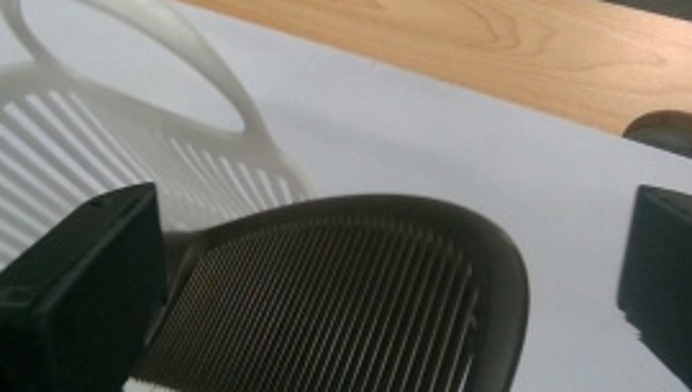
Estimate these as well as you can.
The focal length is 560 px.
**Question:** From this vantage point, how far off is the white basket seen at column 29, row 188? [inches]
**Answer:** 8.5 inches

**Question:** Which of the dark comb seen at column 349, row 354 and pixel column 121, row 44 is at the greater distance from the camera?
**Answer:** Pixel column 121, row 44

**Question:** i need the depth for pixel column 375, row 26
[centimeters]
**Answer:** 32.6 centimeters

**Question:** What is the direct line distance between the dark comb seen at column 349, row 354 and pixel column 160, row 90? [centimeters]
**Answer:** 24.7 centimeters

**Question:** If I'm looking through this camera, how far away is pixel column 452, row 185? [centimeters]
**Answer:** 24.7 centimeters

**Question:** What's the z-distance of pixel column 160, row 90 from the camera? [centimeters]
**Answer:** 30.4 centimeters

